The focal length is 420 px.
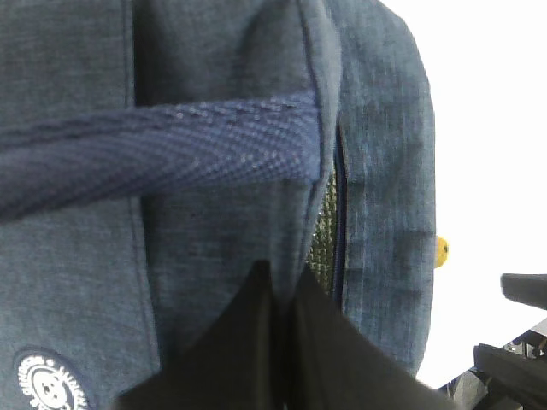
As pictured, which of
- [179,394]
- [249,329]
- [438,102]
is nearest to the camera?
[179,394]

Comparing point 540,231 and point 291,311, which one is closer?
point 291,311

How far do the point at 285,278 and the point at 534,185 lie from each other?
1.752 feet

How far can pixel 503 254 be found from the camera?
0.52 metres

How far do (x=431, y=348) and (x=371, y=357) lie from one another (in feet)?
1.54

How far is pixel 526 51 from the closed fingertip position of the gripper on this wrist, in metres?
0.50

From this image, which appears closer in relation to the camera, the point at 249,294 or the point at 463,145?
the point at 249,294

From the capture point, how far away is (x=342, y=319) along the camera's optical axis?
3.39 inches

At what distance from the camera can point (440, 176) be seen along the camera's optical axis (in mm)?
448

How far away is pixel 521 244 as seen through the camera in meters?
0.54

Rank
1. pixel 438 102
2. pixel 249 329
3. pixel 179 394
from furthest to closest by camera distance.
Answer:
pixel 438 102
pixel 249 329
pixel 179 394

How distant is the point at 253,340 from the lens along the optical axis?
0.250 feet

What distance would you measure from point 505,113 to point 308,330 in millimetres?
488

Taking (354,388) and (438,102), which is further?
(438,102)

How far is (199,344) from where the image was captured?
7.5cm

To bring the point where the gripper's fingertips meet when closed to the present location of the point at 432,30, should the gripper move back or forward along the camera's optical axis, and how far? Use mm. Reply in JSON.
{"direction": "forward", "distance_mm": 289}

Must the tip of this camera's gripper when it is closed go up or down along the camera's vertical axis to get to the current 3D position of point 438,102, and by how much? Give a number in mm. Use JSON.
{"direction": "up", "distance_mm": 122}

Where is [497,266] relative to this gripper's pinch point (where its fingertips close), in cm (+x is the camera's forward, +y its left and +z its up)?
(39.9, -27.3, -6.0)

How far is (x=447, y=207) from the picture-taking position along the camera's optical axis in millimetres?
461

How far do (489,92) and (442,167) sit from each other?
101 millimetres

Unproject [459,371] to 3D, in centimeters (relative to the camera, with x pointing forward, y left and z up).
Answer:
(51.4, -22.5, -22.0)

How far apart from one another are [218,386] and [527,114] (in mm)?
549

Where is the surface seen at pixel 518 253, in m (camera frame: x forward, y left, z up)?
(0.535, -0.309, -0.079)

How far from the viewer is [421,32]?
0.40 metres

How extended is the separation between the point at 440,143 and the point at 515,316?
0.28 m

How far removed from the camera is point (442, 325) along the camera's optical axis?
48.7 cm

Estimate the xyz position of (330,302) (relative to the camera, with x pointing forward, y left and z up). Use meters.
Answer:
(0.093, -0.013, -0.025)
